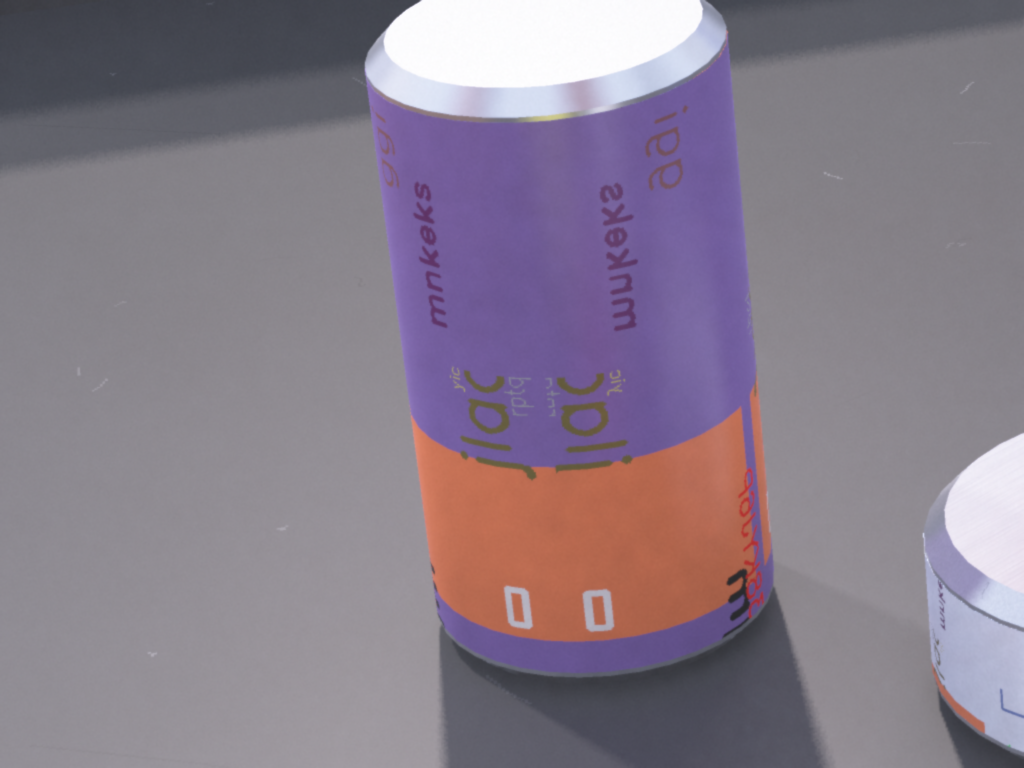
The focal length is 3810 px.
Prompt: How far does the camera sit from the can seen at (x=575, y=328) (millimetres)?
Response: 681 millimetres.

Prompt: How far does the camera sit from point (x=313, y=8) (millimetres)?
Response: 1056 millimetres.

Prompt: How far does the camera sit from point (x=653, y=621) (millimetres)?
Response: 710 millimetres.

Prompt: How far does the camera sit from point (x=428, y=526) (millimetres)?
Response: 727 millimetres.

Prompt: How far does the camera sit from point (x=645, y=611) (millimetres)?
Response: 709 millimetres.

